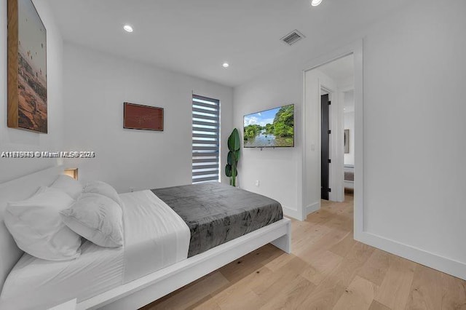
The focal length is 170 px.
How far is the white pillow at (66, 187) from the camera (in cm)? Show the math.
Edges: (55, 179), (81, 192)
Real size ≈ 28.1 cm
Size in pixels = √((81 - 55)² + (192 - 179)²) = 29 px
Distance = focal length × real size / size in pixels = 170 × 28.1 / 29 = 164.7 cm
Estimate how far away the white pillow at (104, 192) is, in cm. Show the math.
Edges: (82, 189), (121, 204)
Real size ≈ 40.7 cm
Size in pixels = √((121 - 82)² + (204 - 189)²) = 42 px
Distance = focal length × real size / size in pixels = 170 × 40.7 / 42 = 164.7 cm
